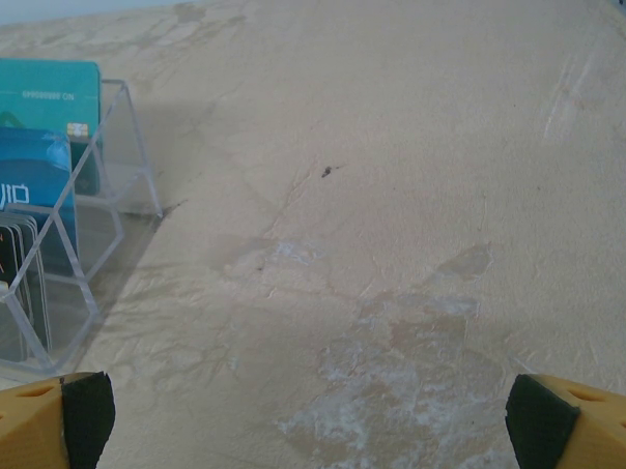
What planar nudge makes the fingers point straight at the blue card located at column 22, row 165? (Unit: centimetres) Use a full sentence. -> To point right at the blue card located at column 22, row 165, I need to shift 11.7 centimetres to the left and 2.8 centimetres up.
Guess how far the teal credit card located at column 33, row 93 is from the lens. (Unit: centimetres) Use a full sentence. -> The scene depth at the teal credit card located at column 33, row 93 is 18.0 centimetres.
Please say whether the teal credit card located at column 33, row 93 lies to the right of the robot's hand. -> no
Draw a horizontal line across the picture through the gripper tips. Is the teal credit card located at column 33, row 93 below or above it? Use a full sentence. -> The teal credit card located at column 33, row 93 appears above the gripper tips in the picture.
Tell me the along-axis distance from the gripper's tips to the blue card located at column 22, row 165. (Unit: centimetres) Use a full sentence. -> The blue card located at column 22, row 165 lies ahead of the gripper tips, along the gripper axis, by 9.2 centimetres.
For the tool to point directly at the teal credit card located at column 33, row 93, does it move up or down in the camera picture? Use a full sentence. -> In the camera picture, the vertical way to aim at the teal credit card located at column 33, row 93 is up.
